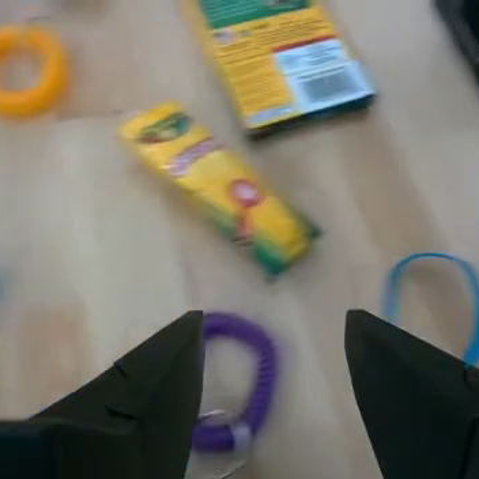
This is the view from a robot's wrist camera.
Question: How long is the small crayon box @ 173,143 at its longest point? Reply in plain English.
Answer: Roughly 0.095 m at its longest.

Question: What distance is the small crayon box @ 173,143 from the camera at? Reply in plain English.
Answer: 0.191 m, roughly.

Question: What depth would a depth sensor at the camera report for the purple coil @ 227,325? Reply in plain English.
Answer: The camera is 0.183 m from the purple coil @ 227,325.

